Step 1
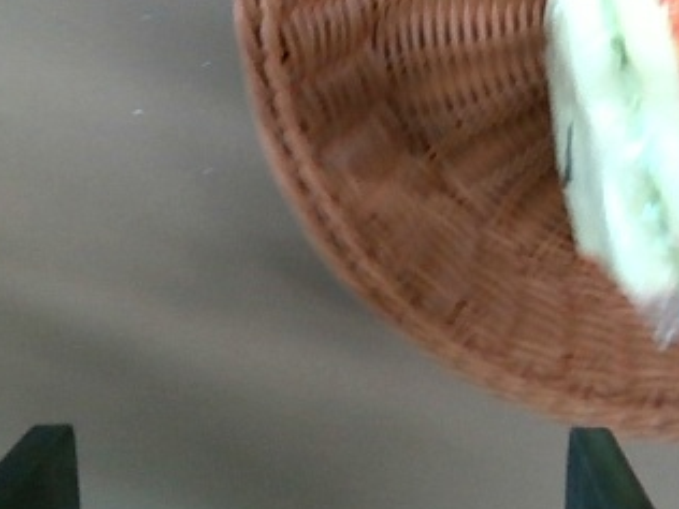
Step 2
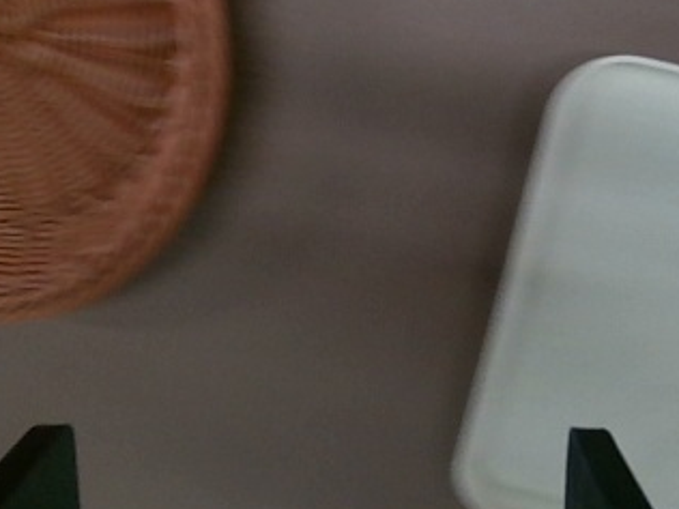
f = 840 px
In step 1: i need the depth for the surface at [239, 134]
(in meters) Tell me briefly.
Depth: 0.331 m.

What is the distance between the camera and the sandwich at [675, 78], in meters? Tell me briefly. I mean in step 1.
The camera is 0.203 m from the sandwich at [675, 78].

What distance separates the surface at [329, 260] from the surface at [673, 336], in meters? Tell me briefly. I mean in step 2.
Around 0.181 m, point to point.

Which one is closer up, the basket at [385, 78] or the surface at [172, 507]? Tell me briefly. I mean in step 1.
I'd say the basket at [385, 78].

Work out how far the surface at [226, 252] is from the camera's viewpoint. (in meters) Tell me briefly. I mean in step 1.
0.354 m from the camera.

